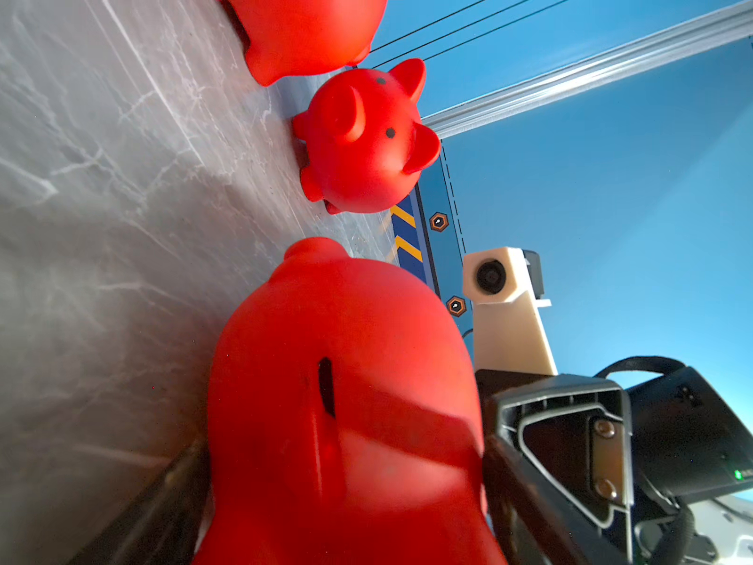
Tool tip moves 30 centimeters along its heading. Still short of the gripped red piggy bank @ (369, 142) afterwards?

No.

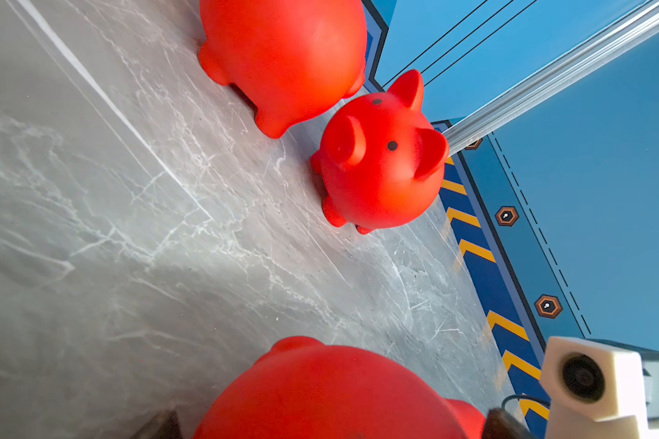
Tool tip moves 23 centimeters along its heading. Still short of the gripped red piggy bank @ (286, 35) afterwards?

No.

